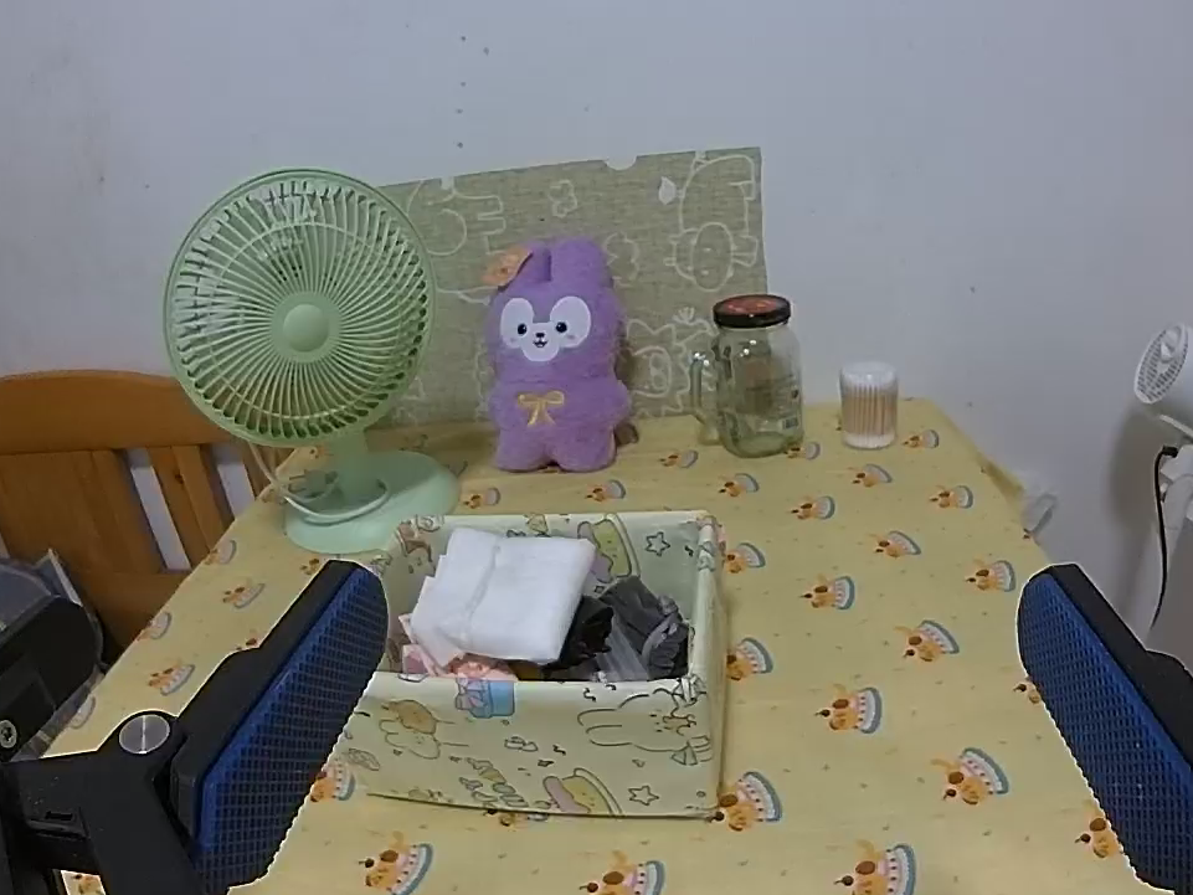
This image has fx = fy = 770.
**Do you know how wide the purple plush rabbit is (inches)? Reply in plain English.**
roughly 4.8 inches

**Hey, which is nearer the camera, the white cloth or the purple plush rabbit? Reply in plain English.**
Looks like the white cloth.

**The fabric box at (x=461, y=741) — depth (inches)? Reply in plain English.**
About 12.3 inches.

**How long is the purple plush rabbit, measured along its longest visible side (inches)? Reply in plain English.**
Estimated 8.7 inches.

